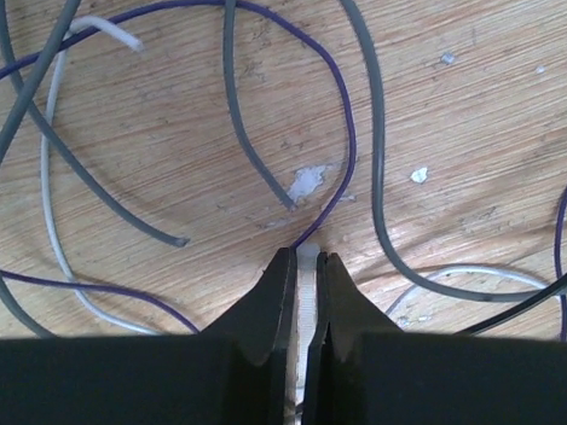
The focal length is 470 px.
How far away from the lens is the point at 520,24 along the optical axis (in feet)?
0.41

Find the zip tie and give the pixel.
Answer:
[305,330]

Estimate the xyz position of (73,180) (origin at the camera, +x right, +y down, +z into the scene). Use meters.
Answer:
(-0.062, -0.010, 0.143)

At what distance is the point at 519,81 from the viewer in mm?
131

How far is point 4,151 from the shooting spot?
0.357 ft

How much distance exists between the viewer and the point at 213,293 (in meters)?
0.16

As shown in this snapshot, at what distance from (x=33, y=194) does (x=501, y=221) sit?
5.74 inches

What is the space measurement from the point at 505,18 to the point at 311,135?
0.06 meters

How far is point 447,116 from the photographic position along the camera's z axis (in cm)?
13.5

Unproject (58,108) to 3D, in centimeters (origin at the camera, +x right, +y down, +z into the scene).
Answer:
(-6.3, -2.9, 13.4)

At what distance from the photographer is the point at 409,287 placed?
6.28 inches

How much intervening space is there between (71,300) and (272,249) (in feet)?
0.23

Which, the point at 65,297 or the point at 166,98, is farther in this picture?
the point at 65,297

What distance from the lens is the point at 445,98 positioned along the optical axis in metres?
0.13

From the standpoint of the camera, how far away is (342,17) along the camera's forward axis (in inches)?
4.90

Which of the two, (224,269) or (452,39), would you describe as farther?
(224,269)

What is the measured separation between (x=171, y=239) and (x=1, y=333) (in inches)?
2.91
